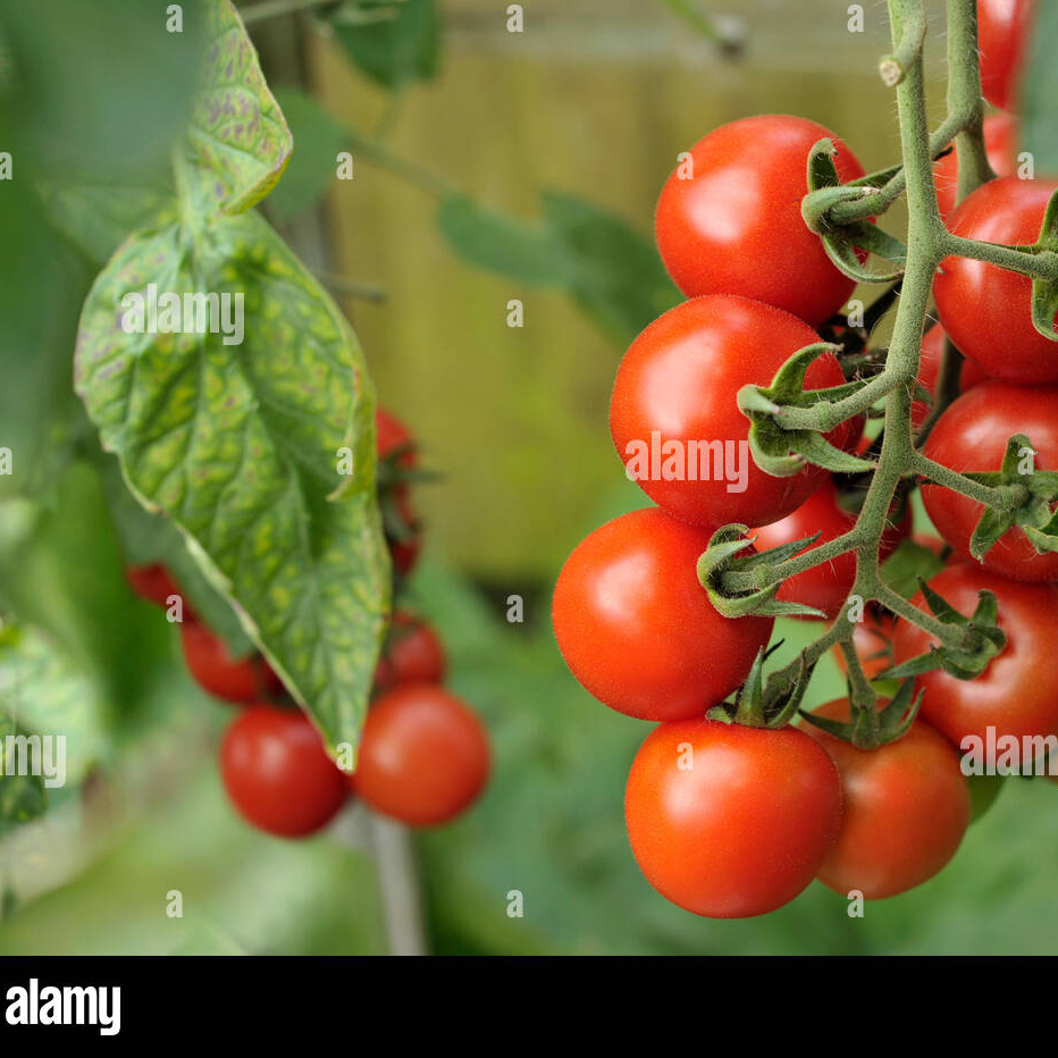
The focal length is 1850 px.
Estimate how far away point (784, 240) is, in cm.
26.0
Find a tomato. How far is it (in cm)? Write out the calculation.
Position in the image: (705, 411)
Endpoints: (705, 526), (716, 295)
Size in pixels = sqrt((716 - 705)^2 + (526 - 295)^2) = 231 px
Actual size ≈ 3.1 cm
Distance = focal length * actual size / size in pixels = 1850 * 3.1 / 231 = 24.8 cm
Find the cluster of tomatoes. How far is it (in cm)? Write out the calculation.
Position in the image: (396, 723)
Endpoints: (322, 826), (378, 411)
Size in pixels = sqrt((378 - 322)^2 + (826 - 411)^2) = 419 px
Actual size ≈ 9.5 cm
Distance = focal length * actual size / size in pixels = 1850 * 9.5 / 419 = 41.9 cm
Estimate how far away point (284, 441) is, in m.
0.32
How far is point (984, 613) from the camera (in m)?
0.27
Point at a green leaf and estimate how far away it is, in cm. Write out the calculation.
Position in the image: (250, 451)
Endpoints: (161, 229), (357, 738)
Size in pixels = sqrt((357 - 161)^2 + (738 - 229)^2) = 545 px
Actual size ≈ 9.3 cm
Distance = focal length * actual size / size in pixels = 1850 * 9.3 / 545 = 31.6 cm
